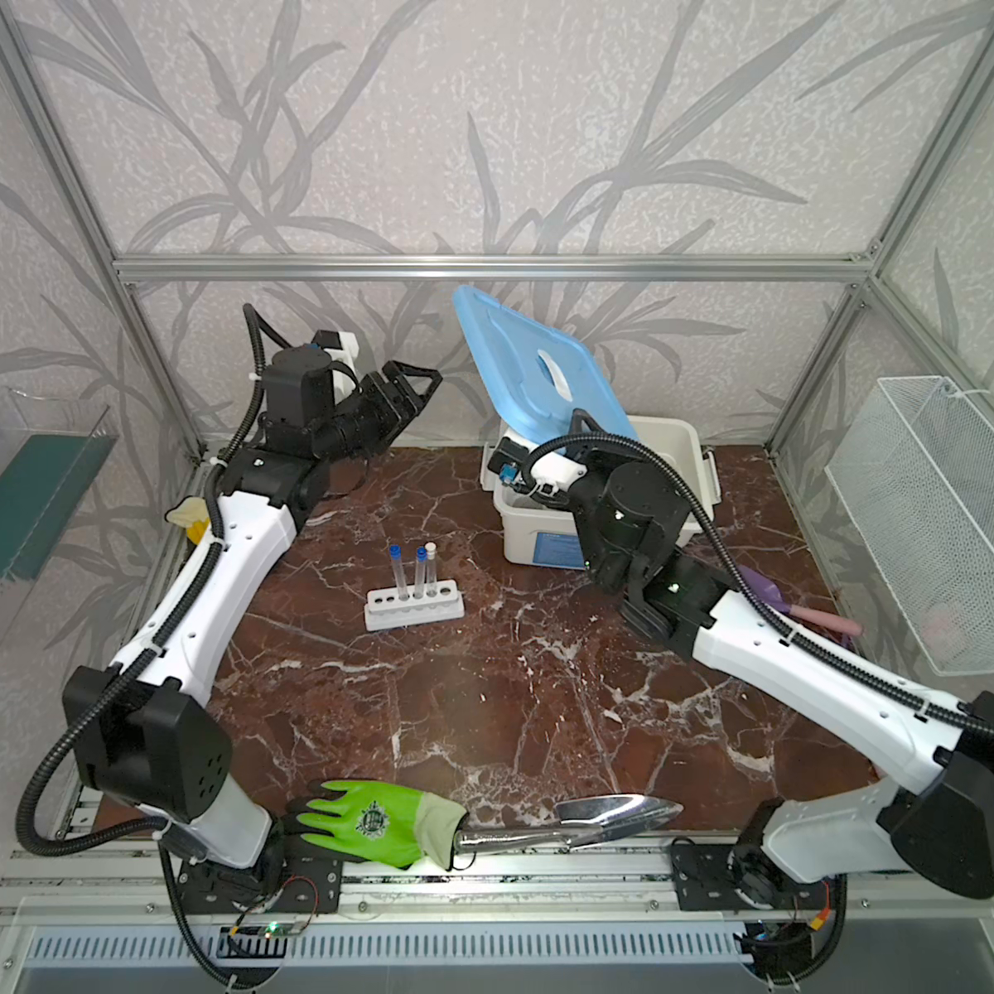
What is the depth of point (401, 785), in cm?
82.9
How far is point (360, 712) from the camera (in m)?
0.899
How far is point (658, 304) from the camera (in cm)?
106.1
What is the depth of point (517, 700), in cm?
91.0
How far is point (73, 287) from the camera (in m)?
0.907
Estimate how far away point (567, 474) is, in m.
0.632
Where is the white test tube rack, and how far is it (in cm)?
(387, 607), 96.6 cm
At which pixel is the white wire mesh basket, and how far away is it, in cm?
(976, 581), 78.6 cm
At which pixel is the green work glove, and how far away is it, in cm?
(410, 827), 78.6 cm
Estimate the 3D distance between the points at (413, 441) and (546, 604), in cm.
46.6
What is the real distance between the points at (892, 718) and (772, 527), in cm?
73.5
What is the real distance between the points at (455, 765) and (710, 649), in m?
0.469
